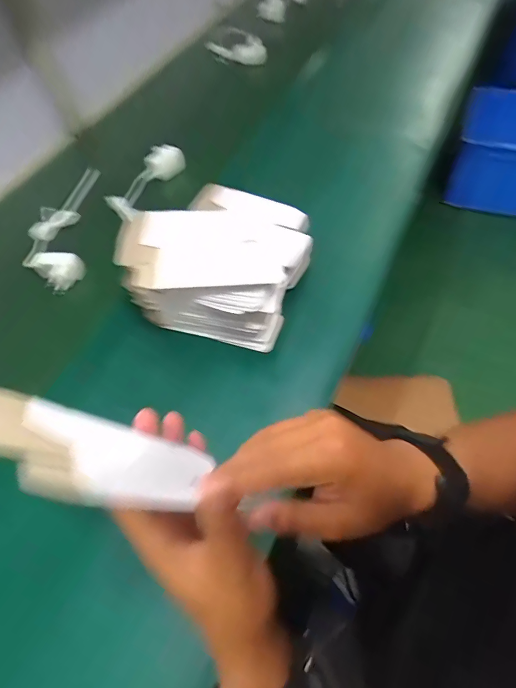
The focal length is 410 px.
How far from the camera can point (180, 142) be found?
49.28 inches

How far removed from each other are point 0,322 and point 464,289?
3.797 ft

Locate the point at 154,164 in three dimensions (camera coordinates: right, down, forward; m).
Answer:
(-0.195, -0.338, 0.771)

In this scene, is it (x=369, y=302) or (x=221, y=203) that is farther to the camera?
(x=369, y=302)

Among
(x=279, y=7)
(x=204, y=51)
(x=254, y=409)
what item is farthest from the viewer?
(x=279, y=7)

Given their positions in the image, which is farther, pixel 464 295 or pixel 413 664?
pixel 464 295

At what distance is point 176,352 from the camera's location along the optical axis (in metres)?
0.550

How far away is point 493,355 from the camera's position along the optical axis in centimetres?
130.4

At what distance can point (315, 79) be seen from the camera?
4.267ft

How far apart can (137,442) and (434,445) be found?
0.746 ft

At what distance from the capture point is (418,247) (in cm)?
114.9

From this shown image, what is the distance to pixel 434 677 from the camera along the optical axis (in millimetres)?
282

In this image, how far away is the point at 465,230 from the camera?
1.078 m

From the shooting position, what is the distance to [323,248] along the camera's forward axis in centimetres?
128.7

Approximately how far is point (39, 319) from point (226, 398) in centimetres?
36.3

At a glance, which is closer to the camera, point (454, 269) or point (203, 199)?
point (203, 199)

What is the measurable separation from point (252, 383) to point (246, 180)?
960 millimetres

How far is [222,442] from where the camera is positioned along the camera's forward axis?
51.8cm

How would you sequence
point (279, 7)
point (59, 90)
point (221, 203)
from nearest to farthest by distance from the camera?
point (221, 203), point (59, 90), point (279, 7)

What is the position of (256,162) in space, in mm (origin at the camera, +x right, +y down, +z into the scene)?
(-6, -573, 1291)

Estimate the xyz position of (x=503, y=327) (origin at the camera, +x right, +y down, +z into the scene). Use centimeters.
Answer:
(74.8, -5.0, 124.7)

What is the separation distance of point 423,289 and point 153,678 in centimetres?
112.4

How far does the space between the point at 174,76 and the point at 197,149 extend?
195mm
